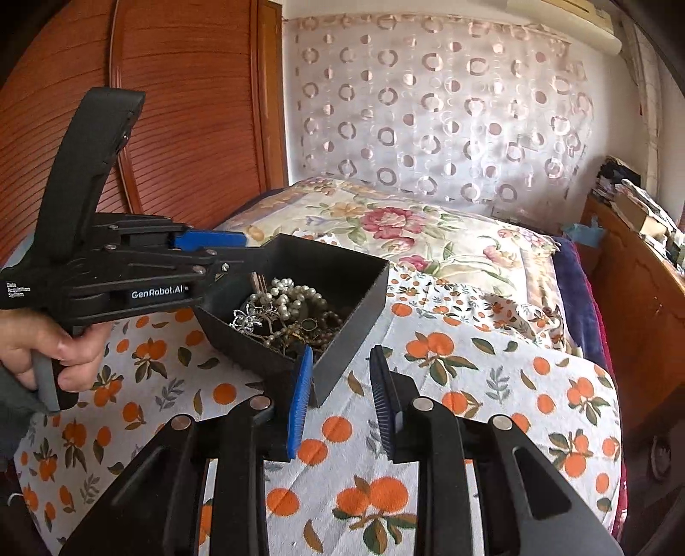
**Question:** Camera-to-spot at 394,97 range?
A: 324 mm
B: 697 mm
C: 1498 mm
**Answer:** C

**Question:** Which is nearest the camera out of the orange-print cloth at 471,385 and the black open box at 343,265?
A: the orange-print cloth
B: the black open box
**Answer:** A

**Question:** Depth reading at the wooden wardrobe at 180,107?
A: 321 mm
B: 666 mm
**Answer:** B

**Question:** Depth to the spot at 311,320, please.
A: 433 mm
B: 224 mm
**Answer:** B

